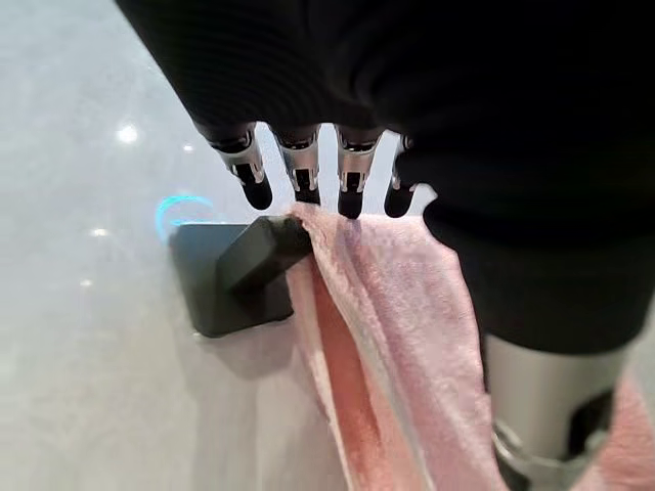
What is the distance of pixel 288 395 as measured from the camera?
0.228 meters

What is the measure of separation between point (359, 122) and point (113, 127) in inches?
9.04

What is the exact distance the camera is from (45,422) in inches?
5.91

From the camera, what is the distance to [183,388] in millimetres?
192

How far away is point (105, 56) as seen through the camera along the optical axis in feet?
0.828

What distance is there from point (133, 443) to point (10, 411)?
0.056 m

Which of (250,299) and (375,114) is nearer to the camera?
(375,114)

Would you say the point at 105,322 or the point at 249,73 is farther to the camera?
the point at 105,322

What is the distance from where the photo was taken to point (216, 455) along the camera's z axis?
0.189 metres

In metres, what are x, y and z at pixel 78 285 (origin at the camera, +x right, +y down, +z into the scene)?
(-0.145, 0.012, 0.182)

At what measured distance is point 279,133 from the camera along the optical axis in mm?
127

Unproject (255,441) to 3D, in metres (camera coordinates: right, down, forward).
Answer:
(-0.050, 0.113, 0.204)

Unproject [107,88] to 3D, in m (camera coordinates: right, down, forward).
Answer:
(-0.172, -0.134, 0.242)

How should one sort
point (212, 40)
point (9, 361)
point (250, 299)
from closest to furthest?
1. point (212, 40)
2. point (9, 361)
3. point (250, 299)

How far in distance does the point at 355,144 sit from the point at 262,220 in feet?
0.236

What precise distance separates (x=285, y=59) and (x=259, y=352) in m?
0.198

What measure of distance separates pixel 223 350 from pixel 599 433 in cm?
19.8

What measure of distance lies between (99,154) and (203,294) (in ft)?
0.392

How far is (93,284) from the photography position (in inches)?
7.34

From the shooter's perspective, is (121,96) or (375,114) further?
(121,96)

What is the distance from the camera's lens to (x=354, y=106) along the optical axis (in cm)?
7.9

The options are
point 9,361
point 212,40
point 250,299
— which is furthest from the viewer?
point 250,299

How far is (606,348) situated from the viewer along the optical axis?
6.0 centimetres
